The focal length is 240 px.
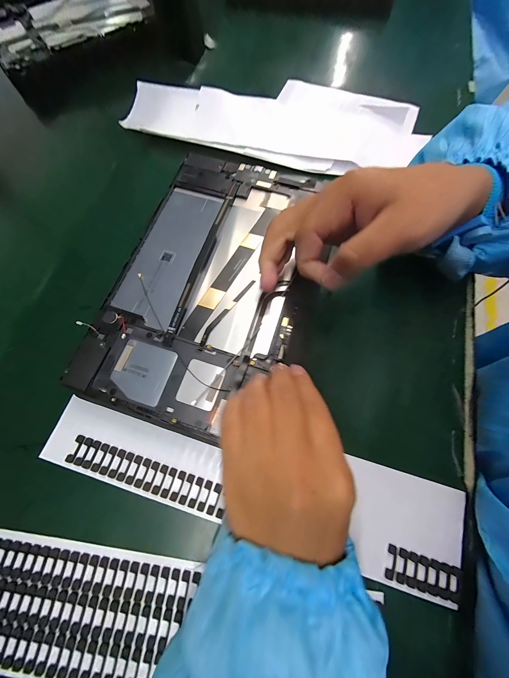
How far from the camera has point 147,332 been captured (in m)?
0.189

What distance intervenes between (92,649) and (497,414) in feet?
0.984

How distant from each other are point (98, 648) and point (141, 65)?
57.8 cm

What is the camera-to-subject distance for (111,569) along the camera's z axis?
16.4cm

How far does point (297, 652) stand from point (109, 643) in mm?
143

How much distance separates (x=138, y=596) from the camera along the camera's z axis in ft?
0.524

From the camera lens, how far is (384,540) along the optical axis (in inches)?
6.66

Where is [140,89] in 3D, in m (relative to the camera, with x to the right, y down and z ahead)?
(-0.140, -0.306, 0.300)

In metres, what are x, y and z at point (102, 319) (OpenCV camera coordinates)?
(-0.117, -0.015, 0.188)

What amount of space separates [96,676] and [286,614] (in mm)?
154

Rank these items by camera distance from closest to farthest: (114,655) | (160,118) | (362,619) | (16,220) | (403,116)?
(362,619) → (114,655) → (403,116) → (160,118) → (16,220)

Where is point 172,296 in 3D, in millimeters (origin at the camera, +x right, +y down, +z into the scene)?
(-67, -35, 201)

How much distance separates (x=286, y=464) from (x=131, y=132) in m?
0.368

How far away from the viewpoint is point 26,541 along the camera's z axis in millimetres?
169

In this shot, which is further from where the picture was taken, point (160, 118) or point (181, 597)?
point (160, 118)

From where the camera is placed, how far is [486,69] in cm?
51.4

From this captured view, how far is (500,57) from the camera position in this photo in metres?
0.501

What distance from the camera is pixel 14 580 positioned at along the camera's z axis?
0.161 meters

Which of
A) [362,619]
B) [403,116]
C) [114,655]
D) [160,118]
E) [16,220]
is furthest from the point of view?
[16,220]

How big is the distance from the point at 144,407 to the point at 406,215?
19.7 centimetres

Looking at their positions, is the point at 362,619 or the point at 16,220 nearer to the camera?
the point at 362,619

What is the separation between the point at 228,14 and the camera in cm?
38.5
